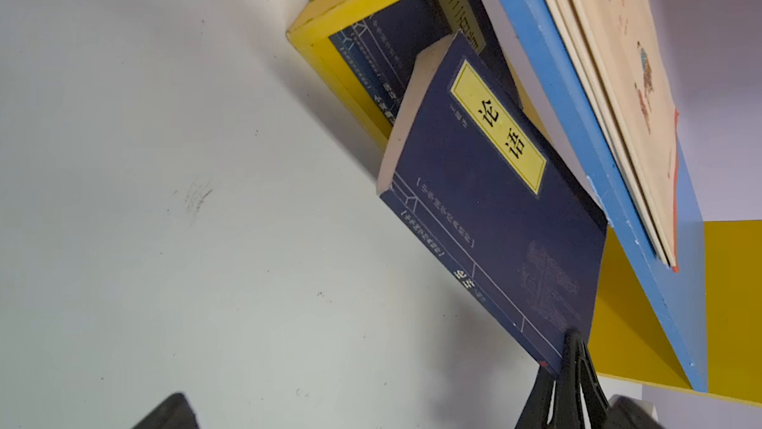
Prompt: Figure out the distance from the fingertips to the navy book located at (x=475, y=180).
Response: It measures 157 millimetres.

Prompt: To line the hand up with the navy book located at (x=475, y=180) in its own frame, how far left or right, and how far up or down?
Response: Go 42 millimetres to the right and 24 millimetres down.

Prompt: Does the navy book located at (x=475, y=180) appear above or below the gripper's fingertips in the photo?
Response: The navy book located at (x=475, y=180) appears above the gripper's fingertips in the photo.

